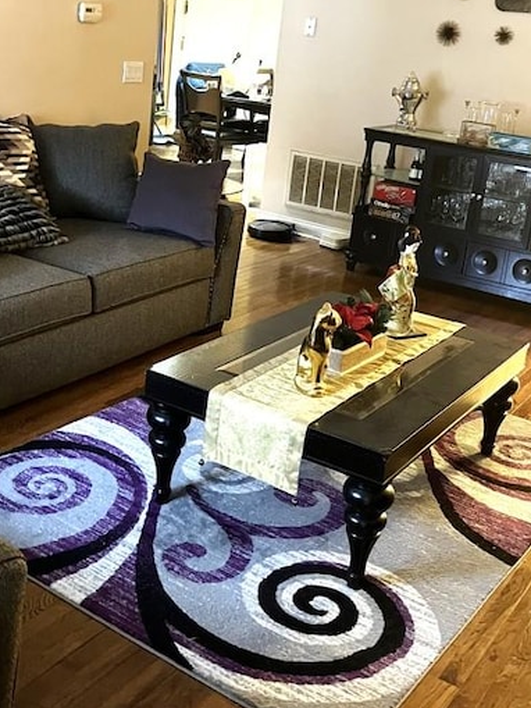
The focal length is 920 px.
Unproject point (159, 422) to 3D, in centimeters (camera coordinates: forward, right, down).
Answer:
(264, -30, 19)

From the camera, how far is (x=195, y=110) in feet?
23.3

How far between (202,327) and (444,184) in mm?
1875

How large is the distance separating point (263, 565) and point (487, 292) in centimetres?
311

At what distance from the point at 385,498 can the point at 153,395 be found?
0.71 m

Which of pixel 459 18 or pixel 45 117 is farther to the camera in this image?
pixel 459 18

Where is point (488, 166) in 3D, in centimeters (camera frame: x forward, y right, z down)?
(497, 121, -102)

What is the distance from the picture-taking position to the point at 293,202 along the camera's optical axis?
6292mm

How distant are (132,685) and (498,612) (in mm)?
978

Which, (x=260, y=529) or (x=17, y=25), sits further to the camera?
(x=17, y=25)

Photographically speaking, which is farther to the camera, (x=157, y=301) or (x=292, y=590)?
(x=157, y=301)

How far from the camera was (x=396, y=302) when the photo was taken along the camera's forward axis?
3037mm

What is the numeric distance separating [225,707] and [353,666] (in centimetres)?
34

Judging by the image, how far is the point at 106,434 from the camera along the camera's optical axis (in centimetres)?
312

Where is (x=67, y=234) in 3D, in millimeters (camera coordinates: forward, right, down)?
(3744, -817, -492)

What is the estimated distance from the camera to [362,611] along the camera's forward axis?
2414 millimetres

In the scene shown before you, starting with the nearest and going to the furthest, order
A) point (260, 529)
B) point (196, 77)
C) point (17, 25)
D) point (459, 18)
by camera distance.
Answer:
point (260, 529) < point (17, 25) < point (459, 18) < point (196, 77)

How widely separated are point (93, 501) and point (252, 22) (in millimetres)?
7167

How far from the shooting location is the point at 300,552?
103 inches

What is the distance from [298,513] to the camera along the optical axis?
2812 mm

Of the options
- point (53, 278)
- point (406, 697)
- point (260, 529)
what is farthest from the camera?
point (53, 278)

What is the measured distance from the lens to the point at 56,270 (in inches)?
129

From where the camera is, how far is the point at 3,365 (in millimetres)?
3033
